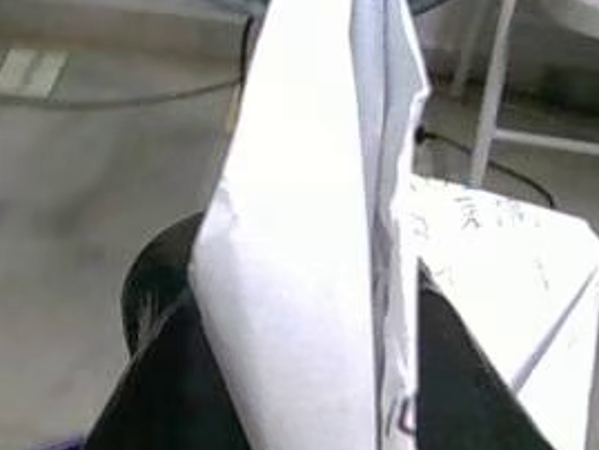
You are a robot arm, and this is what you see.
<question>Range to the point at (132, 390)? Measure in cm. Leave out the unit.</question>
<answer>6.4</answer>
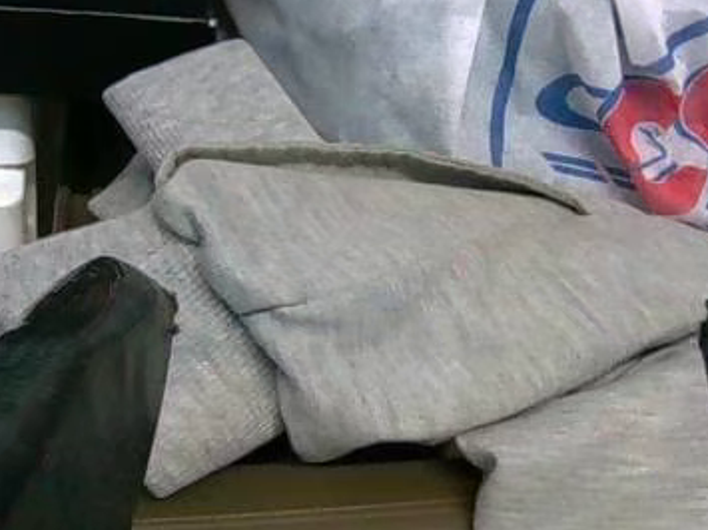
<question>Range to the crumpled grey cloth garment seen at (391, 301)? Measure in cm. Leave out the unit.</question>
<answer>21.6</answer>
